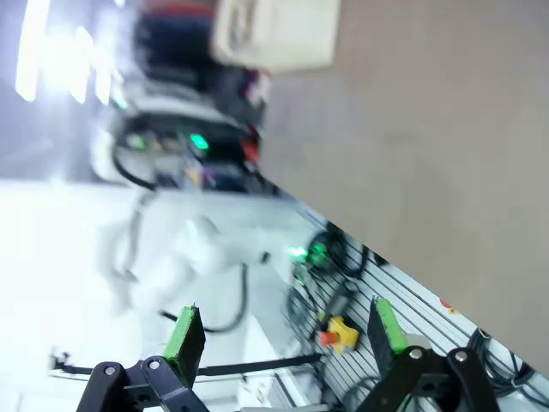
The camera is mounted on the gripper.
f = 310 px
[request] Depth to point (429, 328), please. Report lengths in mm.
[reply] about 496 mm
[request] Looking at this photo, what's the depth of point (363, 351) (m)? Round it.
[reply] about 0.66 m
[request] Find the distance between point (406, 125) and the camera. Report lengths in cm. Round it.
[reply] about 45 cm
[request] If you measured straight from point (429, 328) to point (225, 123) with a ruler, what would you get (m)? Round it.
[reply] about 1.54 m
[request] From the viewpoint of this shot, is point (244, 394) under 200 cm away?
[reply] yes
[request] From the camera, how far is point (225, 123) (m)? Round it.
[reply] about 1.72 m
